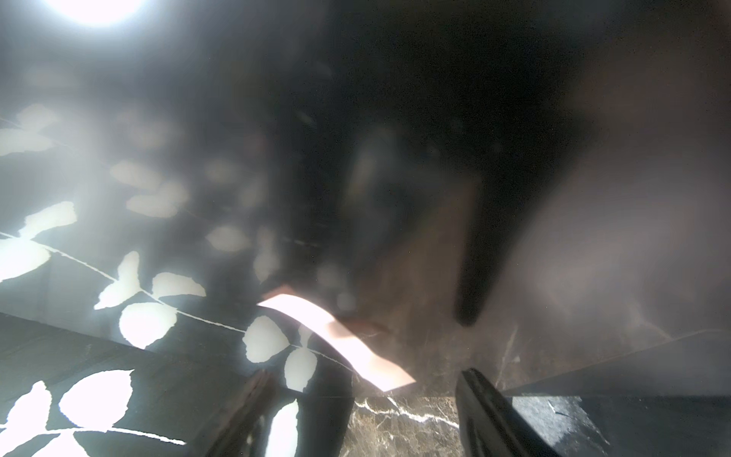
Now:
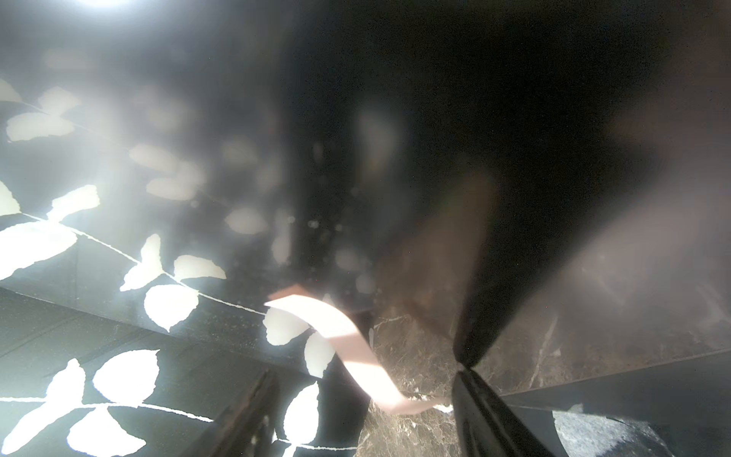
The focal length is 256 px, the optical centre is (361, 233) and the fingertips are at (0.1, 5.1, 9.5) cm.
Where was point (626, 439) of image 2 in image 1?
[570, 430]
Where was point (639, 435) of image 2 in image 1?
[580, 426]
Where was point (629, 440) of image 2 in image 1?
[573, 431]
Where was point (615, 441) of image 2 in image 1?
[562, 433]
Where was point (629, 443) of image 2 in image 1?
[573, 433]
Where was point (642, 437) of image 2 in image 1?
[582, 427]
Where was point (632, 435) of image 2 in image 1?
[575, 427]
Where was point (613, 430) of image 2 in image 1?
[560, 424]
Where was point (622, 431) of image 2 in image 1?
[567, 423]
